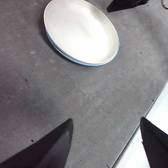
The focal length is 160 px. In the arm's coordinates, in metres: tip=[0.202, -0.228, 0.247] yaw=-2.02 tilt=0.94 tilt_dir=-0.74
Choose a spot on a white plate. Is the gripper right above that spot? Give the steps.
White plate: at (80, 32)
Where the gripper would land: (63, 155)
Gap right in the picture: about 0.000 m
Gap up in the picture: about 0.310 m
Picture right, in the arm's axes = (cos(yaw), sin(yaw)) = (cos(-2.02), sin(-2.02)) = (-0.434, -0.901)
Picture up, in the arm's axes = (-sin(yaw), cos(yaw)) = (0.901, -0.434)
Move = gap right * picture right + gap up * picture up = 0.000 * (-0.434, -0.901) + 0.310 * (0.901, -0.434) = (0.279, -0.135) m
Goal = tip + move = (0.202, -0.228) + (0.279, -0.135) = (0.481, -0.363) m
Length of the move = sqrt(0.279^2 + (-0.135)^2) = 0.310 m
Lined up (within 0.02 m)? 0.310 >= 0.02, so no
